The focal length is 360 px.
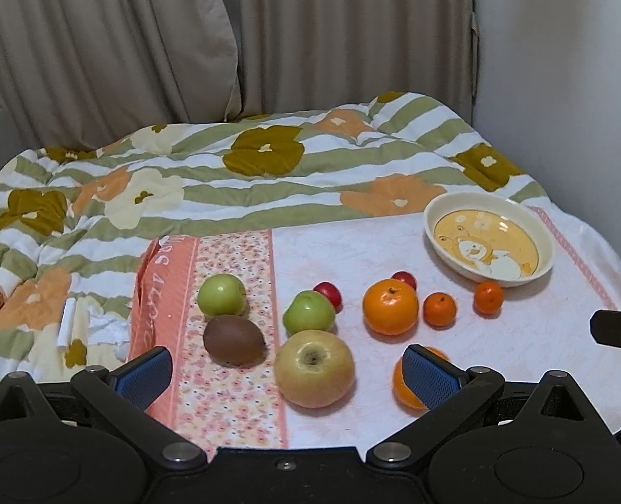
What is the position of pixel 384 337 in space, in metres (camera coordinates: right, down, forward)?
(0.081, 0.092, 0.373)

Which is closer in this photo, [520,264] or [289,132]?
[520,264]

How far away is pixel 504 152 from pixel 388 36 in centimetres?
67.7

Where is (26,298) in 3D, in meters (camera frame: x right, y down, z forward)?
(-0.691, 0.105, 0.667)

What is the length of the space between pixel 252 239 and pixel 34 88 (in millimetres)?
1442

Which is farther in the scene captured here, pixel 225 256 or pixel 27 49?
pixel 27 49

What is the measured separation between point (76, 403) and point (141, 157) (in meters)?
1.317

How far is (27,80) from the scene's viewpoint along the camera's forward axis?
1.056m

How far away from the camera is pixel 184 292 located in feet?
1.439

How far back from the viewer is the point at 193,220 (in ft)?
2.901

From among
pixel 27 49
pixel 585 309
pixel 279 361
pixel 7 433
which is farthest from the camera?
pixel 27 49

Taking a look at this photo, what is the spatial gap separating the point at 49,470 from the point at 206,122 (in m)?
1.433

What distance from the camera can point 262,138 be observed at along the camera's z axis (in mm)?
1121

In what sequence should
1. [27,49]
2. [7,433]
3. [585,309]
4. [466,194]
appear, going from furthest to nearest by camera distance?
[27,49] → [466,194] → [585,309] → [7,433]

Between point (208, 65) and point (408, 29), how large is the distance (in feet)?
2.762

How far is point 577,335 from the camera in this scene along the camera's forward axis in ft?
1.128

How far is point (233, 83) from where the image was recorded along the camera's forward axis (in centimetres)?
118.8

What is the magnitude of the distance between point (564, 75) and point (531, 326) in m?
0.989

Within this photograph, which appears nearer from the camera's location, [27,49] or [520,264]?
[520,264]

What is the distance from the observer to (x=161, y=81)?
122.5 centimetres

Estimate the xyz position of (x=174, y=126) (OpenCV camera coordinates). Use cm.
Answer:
(-52.0, -49.4, 126.5)

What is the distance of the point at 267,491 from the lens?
5.0 cm

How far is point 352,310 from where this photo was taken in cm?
40.6
